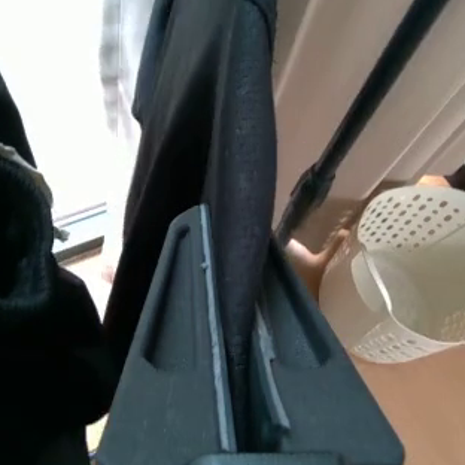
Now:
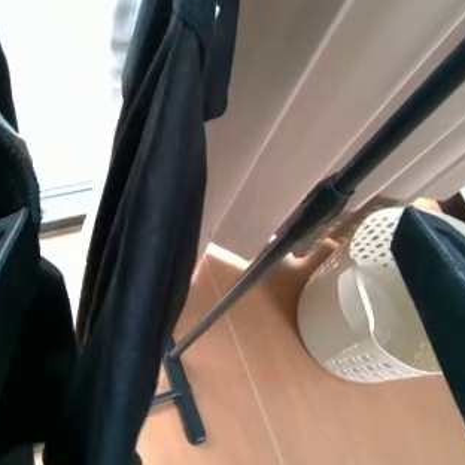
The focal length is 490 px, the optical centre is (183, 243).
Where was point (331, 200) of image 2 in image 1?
[314, 188]
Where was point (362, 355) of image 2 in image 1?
[386, 335]
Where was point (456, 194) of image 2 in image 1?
[461, 167]
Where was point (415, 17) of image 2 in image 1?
[380, 7]
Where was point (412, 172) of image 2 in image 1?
[412, 152]
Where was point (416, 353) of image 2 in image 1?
[442, 328]
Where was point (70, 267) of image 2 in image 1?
[94, 288]
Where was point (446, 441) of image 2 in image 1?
out of view
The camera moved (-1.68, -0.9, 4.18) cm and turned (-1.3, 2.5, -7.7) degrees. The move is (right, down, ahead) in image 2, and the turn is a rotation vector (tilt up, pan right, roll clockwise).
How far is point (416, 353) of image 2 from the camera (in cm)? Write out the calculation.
In image 1: (442, 328)
Lens distortion: small
With the camera's turn undone = (442, 328) rotated by (1.3, -2.5, 7.7) degrees = (402, 347)
Disparity in x = 402 - 416 = -14 px
Pixels from centre = 402 - 183 = 219 px
Depth = (focal length × move right - pixels from centre × move ahead) / disparity = (490 × (-1.68) - 219 × 4.18) / (-14) = (-823.2 - 915.42) / (-14) = -1738.62 / (-14) = 124.2 cm
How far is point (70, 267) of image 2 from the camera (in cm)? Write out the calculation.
In image 1: (94, 288)
Lens distortion: small
With the camera's turn undone = (94, 288) rotated by (1.3, -2.5, 7.7) degrees = (67, 263)
Disparity in y = 263 - 267 = -4 px, too small to triangulate
Depth by eye ≈ 123.3 cm
